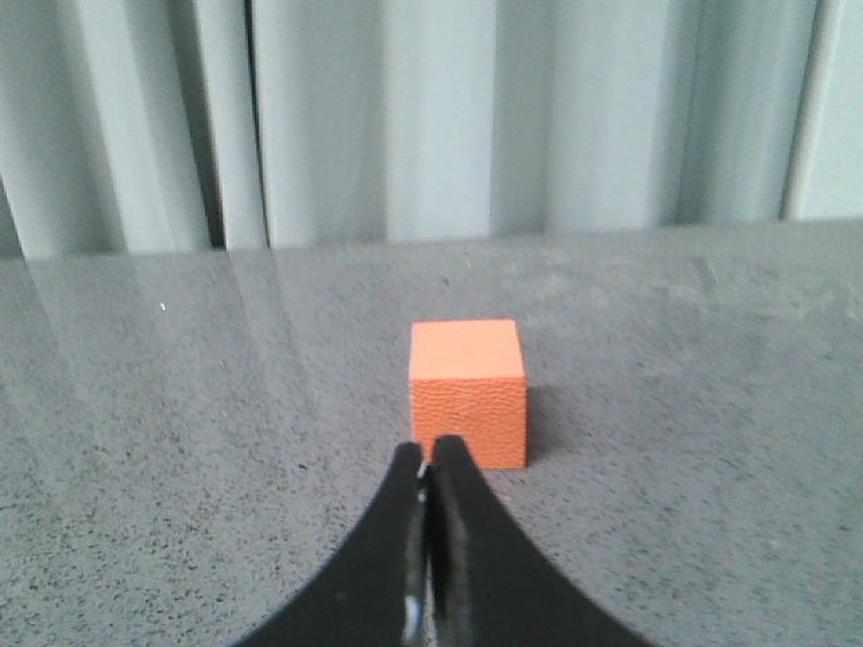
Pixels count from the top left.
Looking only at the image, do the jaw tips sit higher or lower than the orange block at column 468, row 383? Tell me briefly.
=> The jaw tips are lower in the image.
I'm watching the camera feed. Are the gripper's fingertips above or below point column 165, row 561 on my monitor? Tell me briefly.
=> In the photo, the gripper's fingertips are above point column 165, row 561.
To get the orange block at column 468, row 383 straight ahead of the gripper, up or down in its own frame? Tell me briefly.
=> The gripper should go down.
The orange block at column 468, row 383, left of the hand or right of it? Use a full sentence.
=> To reach the orange block at column 468, row 383, the hand has to go right.
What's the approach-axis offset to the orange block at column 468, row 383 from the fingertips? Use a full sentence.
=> Counting only the direction the gripper points, the orange block at column 468, row 383 is ahead of the jaw tips by 20.3 centimetres.
